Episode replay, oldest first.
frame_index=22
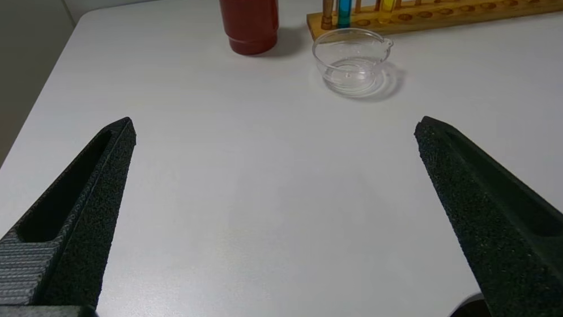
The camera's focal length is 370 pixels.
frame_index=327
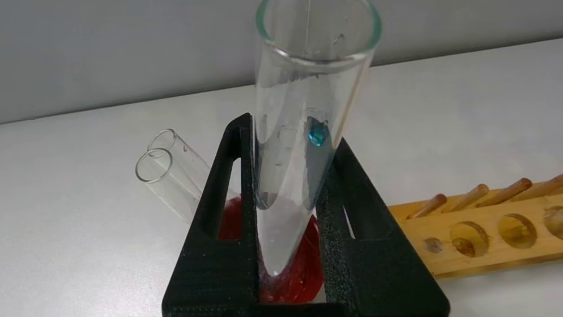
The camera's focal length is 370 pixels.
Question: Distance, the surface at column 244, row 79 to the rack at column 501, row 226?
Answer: about 265 mm

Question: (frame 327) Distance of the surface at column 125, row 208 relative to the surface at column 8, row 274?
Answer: about 116 mm

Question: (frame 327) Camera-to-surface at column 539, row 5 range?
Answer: about 383 mm

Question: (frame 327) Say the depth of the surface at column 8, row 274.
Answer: about 310 mm

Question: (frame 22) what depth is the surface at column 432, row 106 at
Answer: about 407 mm

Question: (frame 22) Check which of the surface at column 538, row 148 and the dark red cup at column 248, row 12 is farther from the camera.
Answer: the dark red cup at column 248, row 12

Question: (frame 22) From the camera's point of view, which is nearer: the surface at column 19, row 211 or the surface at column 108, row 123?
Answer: the surface at column 19, row 211

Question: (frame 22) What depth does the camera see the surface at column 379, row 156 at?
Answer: about 365 mm

